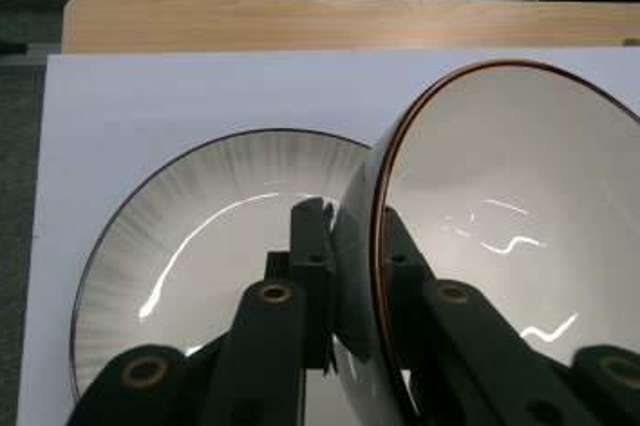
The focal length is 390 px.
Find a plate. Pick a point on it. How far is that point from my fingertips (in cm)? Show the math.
Where the fingertips would meet: pixel (333, 235), depth ≈ 11.4 cm
Plate: pixel (194, 228), depth ≈ 19.3 cm
Forward = object depth - fingertip depth = 19.3 - 11.4 = 7.9 cm
Right of the fingertips ≈ -6.2 cm
Down from the fingertips ≈ 0.2 cm
Total distance = sqrt(forward^2 + right^2 + down^2) = sqrt(7.9^2 + (-6.2)^2 + 0.2^2) = 10.0 cm
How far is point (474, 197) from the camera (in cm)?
12.9
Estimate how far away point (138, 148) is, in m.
0.22
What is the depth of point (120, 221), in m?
0.17
